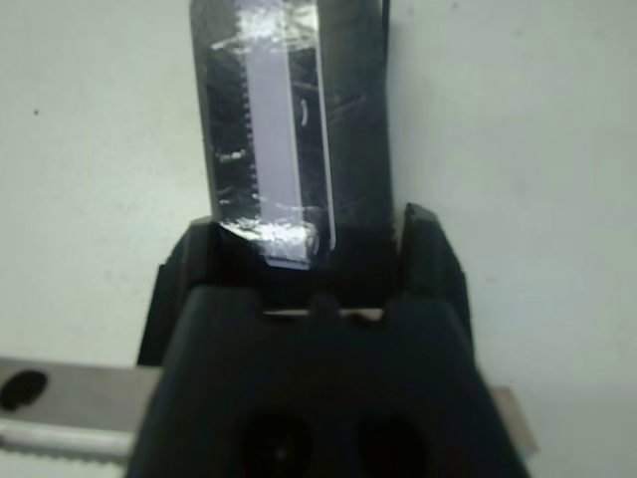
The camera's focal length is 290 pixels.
Q: At what distance from the camera does the spot at (x=288, y=129) appear? I need it in cm. Answer in a sentence.
A: I'd estimate 8.9 cm.
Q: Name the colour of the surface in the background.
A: The surface is a pale greyish white.
Q: Which one's nearer, the surface at (x=569, y=219) or the surface at (x=86, y=161)? Answer in a sentence.
A: The nearer one is the surface at (x=569, y=219).
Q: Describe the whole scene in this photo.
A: A dark gripper reaches up from the bottom of the photo, with its two fingers on either side of the lower end of a dark, shiny, rectangular object with a pale stripe. A flat grey bar with a dark hole lies at the lower left. The background is a plain, pale surface, and the image is rather blurry.
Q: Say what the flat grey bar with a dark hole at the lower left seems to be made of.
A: Metal, by the look of it
Q: Which one is deeper in the image, the surface at (x=604, y=74) or the surface at (x=54, y=96)? Answer in a sentence.
A: The surface at (x=54, y=96) is further.
Q: Tell me how far into the scene the surface at (x=146, y=285) sits, measured from the camera. I need it in cm. Answer in a sentence.
A: I'd say 12.4 cm.
